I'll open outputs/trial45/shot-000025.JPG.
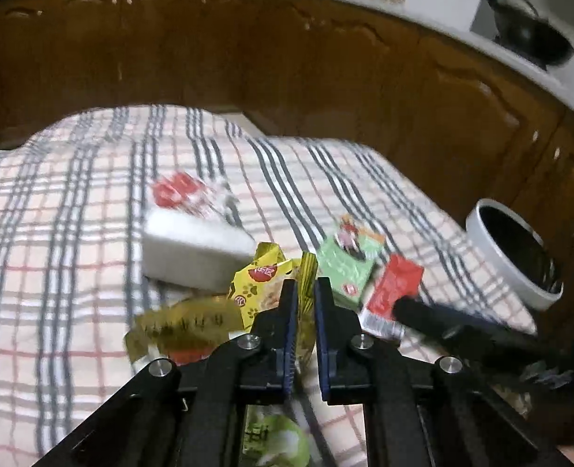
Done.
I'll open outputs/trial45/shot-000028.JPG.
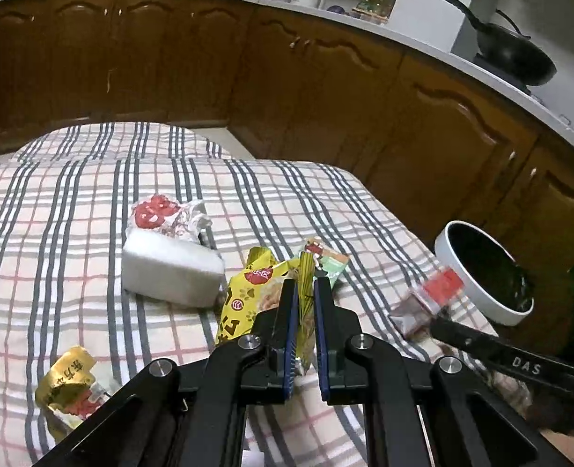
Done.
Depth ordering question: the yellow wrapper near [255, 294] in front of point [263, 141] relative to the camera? yes
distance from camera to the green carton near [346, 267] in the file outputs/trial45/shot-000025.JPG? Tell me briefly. 0.224m or so.
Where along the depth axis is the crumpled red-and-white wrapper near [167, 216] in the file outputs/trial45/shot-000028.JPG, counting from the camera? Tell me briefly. I'd estimate 0.232m.
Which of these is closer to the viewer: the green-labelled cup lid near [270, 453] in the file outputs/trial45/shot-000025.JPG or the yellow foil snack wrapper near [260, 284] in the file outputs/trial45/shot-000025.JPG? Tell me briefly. the green-labelled cup lid
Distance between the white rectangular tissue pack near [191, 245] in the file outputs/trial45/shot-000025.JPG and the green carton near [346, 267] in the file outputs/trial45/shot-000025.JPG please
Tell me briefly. They're about 0.119m apart.
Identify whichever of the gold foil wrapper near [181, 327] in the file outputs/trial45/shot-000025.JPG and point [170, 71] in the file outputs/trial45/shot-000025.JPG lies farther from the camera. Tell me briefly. Point [170, 71] in the file outputs/trial45/shot-000025.JPG is more distant.
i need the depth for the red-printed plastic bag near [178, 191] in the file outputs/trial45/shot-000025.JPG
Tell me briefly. 0.212m.
